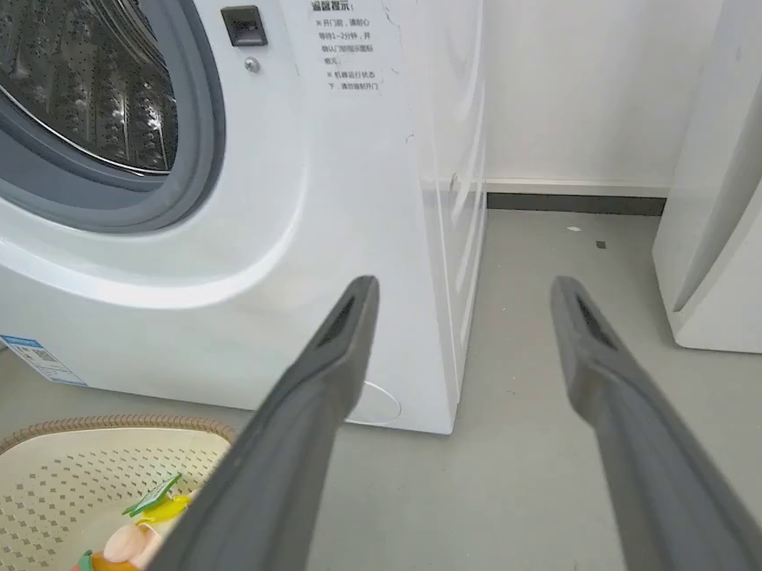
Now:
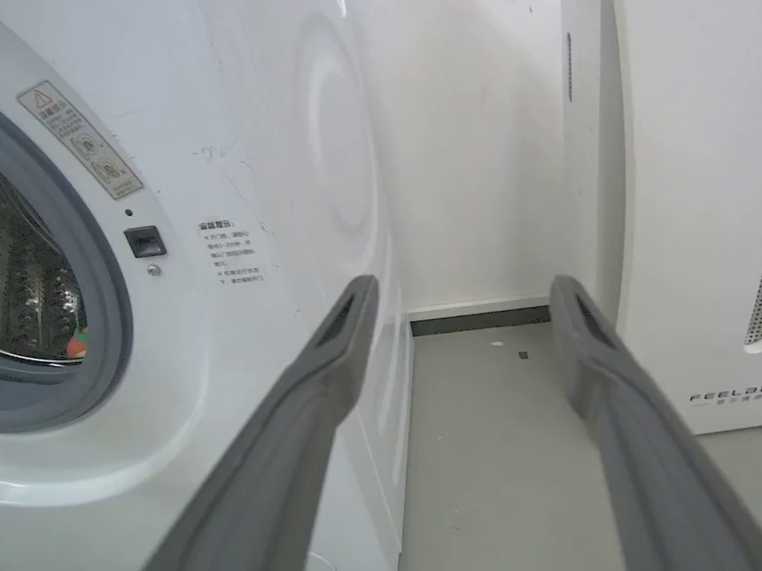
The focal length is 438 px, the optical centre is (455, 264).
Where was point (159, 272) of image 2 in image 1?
[257, 68]
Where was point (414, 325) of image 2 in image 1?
[490, 196]
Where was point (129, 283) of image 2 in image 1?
[224, 79]
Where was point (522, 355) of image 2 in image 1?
[599, 244]
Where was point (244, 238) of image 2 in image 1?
[363, 29]
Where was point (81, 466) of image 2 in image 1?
[172, 275]
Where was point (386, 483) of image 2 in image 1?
[456, 341]
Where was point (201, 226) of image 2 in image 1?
[314, 5]
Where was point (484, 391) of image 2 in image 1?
[554, 273]
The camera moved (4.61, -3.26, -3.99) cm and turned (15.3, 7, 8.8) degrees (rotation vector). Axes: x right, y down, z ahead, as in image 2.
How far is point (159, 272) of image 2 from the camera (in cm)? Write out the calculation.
Same point in image 1: (257, 68)
Lens distortion: small
Without the rotation = (257, 68) rotated by (-15.3, -7, -8.8) degrees = (186, 223)
Parallax in y = 223 - 272 = -49 px
Pixels from centre = 223 - 264 = -41 px
Depth = (focal length * move down - pixels from centre * move ahead) / parallax = (438 * (-3.26) - (-41) * (-3.99)) / (-49) = (-1427.88 - 163.59) / (-49) = -1591.47 / (-49) = 32.5 cm
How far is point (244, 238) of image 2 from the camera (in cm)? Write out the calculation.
Same point in image 1: (363, 29)
Lens distortion: small
Without the rotation = (363, 29) rotated by (-15.3, -7, -8.8) degrees = (292, 177)
Parallax in y = 177 - 238 = -61 px
Pixels from centre = 177 - 264 = -87 px
Depth = (focal length * move down - pixels from centre * move ahead) / parallax = (438 * (-3.26) - (-87) * (-3.99)) / (-61) = (-1427.88 - 347.13) / (-61) = -1775.01 / (-61) = 29.1 cm
